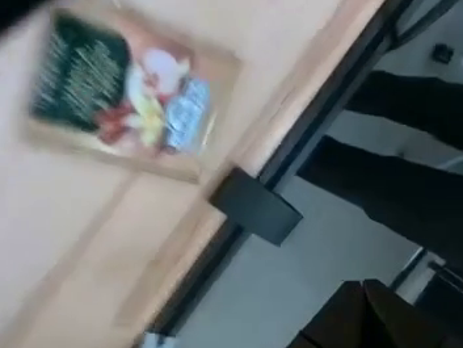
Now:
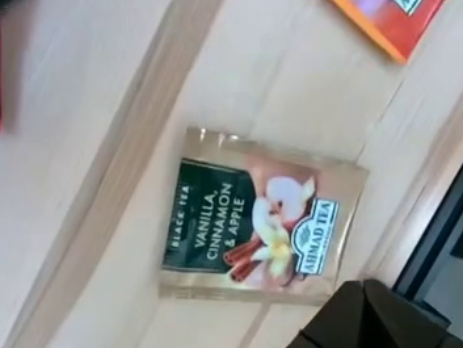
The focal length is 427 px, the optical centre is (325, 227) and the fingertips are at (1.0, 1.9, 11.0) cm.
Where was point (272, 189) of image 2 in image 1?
[148, 60]
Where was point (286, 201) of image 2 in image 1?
[161, 75]
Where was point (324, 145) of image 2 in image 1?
[205, 28]
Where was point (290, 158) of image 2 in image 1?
[170, 33]
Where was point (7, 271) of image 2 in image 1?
out of view
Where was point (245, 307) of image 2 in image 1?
[114, 172]
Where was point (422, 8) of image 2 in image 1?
out of view
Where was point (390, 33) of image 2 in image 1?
out of view
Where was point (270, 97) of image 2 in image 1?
out of view
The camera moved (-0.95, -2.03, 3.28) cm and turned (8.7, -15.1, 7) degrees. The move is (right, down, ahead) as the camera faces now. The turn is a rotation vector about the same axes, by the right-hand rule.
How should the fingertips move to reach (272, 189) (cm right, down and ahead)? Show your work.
In image 1: (148, 60)
Lens distortion: small
With the camera's turn undone = (148, 60) rotated by (-8.7, 15.1, -7) degrees = (261, 154)
Parallax in y = 154 - 189 = -35 px
Pixels from centre = 154 - 227 = -73 px
Depth = (focal length · move down - pixels from centre · move ahead) / parallax = (427 · (-2.03) - (-73) · 3.28) / (-35) = (-866.81 - (-239.44)) / (-35) = -627.37 / (-35) = 17.9 cm
Right of the camera = (x - centre x) · depth / focal length = (272 - 325) · 17.9 / 427 = -2.2 cm
Down from the camera = (y - centre y) · depth / focal length = (189 - 227) · 17.9 / 427 = -1.6 cm
Offset = (right, down, depth) - fingertips = (-2.2, -1.6, 17.9) - (1.0, 1.9, 11.0) = (-3.2, -3.5, 6.9) cm
Is that point where the fingertips would close? no
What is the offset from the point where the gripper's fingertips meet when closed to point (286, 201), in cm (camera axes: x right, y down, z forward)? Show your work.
In image 1: (161, 75)
Lens distortion: small
With the camera's turn undone = (161, 75) rotated by (-8.7, 15.1, -7) degrees = (273, 164)
Parallax in y = 164 - 201 = -37 px
Pixels from centre = 164 - 227 = -63 px
Depth = (focal length · move down - pixels from centre · move ahead) / parallax = (427 · (-2.03) - (-63) · 3.28) / (-37) = (-866.81 - (-206.64)) / (-37) = -660.17 / (-37) = 17.8 cm
Right of the camera = (x - centre x) · depth / focal length = (286 - 325) · 17.8 / 427 = -1.6 cm
Down from the camera = (y - centre y) · depth / focal length = (201 - 227) · 17.8 / 427 = -1.1 cm
Offset = (right, down, depth) - fingertips = (-1.6, -1.1, 17.8) - (1.0, 1.9, 11.0) = (-2.6, -3.0, 6.8) cm
Is that point where the fingertips would close? no
